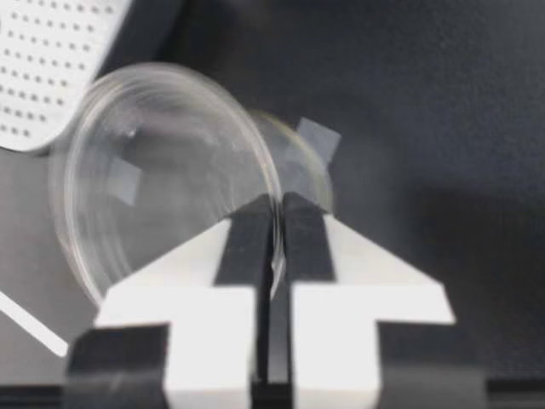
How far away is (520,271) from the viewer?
193 millimetres

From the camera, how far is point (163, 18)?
244 millimetres

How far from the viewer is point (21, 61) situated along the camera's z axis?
0.272 m

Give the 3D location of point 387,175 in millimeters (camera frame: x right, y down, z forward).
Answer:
(47, -15, 215)

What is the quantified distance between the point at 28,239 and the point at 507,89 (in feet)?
0.871

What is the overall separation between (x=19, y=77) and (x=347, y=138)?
170mm

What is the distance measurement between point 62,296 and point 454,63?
0.236 meters

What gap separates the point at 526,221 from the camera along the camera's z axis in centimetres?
19.1

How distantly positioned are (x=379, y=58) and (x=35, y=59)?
0.167m

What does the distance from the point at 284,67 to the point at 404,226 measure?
8.6cm

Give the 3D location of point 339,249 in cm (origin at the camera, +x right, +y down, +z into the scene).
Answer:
(1.1, 0.6, 8.4)

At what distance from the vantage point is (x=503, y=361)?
0.196 metres

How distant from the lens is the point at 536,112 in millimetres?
189

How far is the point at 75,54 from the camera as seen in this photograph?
25.2cm

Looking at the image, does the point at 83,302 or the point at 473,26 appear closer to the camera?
the point at 473,26

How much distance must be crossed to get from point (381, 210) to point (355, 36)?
0.071 meters

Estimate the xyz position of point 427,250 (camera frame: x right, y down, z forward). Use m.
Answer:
(0.061, 0.014, 0.208)

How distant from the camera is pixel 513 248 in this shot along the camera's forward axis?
0.194 meters

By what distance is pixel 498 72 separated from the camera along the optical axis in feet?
0.639

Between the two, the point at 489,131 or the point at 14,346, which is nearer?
the point at 489,131
